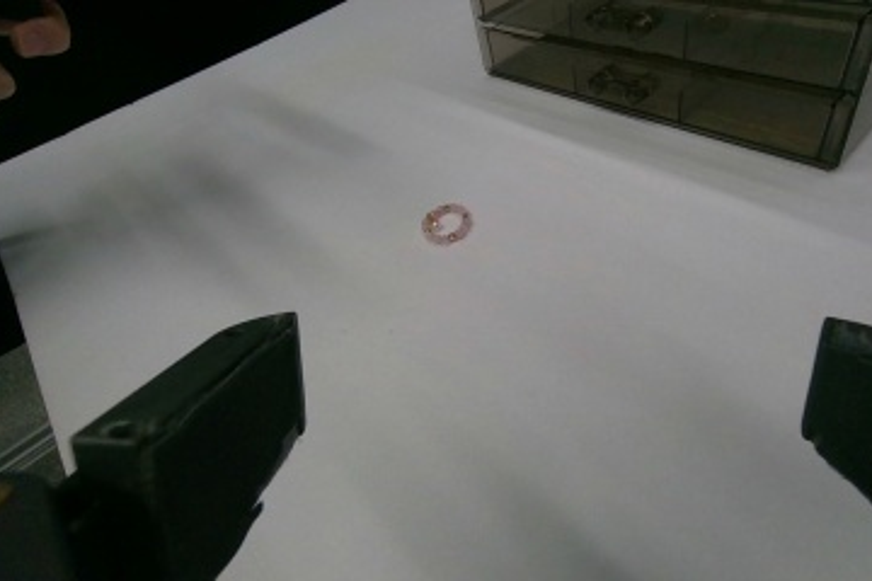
The drawer @ [786, 117]: how wide?

Probably around 31 mm.

please estimate depth for the drawer @ [786, 117]

Maybe 239 mm.

